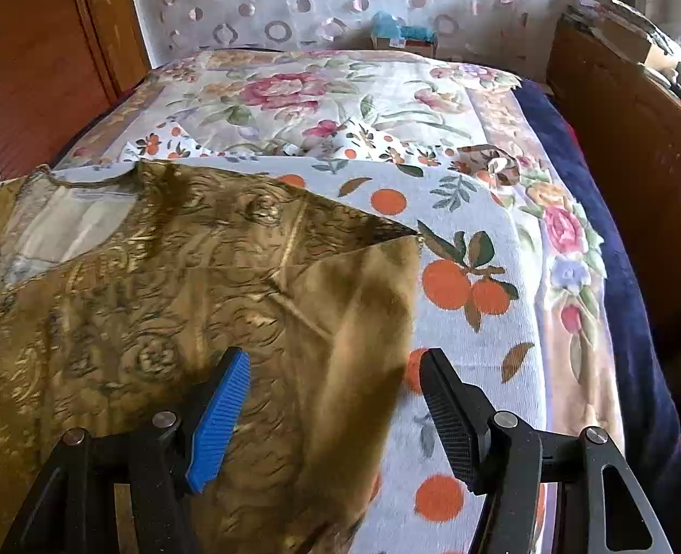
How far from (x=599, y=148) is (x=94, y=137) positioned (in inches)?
70.18

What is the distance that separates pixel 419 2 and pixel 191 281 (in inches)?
71.95

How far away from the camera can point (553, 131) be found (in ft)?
2.124

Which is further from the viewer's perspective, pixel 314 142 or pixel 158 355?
pixel 314 142

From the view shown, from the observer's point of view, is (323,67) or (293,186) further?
(323,67)

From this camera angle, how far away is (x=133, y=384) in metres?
0.119

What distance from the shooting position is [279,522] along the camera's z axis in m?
0.092

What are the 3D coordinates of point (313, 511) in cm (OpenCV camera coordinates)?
(-0.9, 8.1, 9.5)

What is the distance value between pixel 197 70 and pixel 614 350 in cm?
125.8

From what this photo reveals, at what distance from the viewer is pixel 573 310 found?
338mm

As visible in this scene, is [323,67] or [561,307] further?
[323,67]

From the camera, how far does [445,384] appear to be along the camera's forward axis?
0.090m

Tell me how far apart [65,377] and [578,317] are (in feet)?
1.553

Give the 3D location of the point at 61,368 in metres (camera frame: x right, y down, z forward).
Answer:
(-0.138, 0.046, 0.119)

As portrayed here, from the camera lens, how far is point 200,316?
0.461 feet

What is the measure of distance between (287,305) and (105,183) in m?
0.194

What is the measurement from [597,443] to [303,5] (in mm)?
1926

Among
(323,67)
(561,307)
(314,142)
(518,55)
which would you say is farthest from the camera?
(518,55)

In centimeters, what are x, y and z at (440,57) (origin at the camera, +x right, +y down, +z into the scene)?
(53.5, -115.5, 144.8)

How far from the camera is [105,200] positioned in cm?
19.7

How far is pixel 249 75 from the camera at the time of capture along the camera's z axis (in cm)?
84.6

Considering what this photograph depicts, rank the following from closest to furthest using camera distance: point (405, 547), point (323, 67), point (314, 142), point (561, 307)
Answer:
point (405, 547), point (561, 307), point (314, 142), point (323, 67)

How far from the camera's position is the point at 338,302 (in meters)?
0.145
